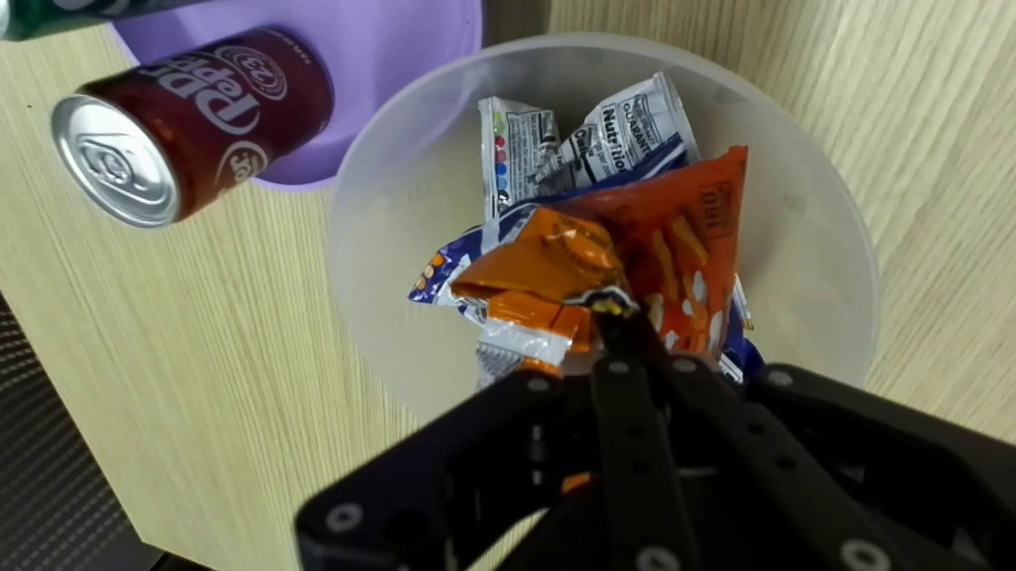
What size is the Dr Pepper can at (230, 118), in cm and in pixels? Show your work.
Real size ≈ 11.3 cm
Opposite edges: (71, 173), (330, 85)
Apparent size = √((330 − 71)² + (173 − 85)²) = 274 px
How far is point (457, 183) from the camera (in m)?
0.290
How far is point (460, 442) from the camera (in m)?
0.101
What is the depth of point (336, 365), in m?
0.416
